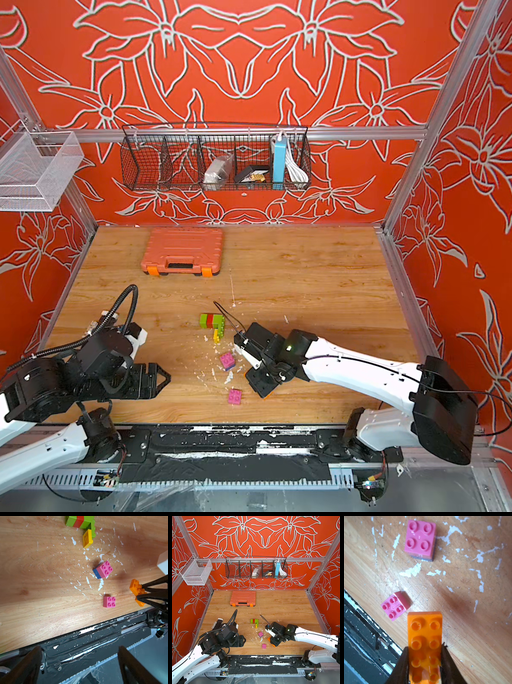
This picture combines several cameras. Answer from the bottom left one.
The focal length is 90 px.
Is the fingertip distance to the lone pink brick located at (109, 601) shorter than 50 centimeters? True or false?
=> True.
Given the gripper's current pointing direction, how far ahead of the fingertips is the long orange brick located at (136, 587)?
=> The long orange brick located at (136, 587): 188 millimeters.
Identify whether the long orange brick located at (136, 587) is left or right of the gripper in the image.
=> Right, as far as I can tell.
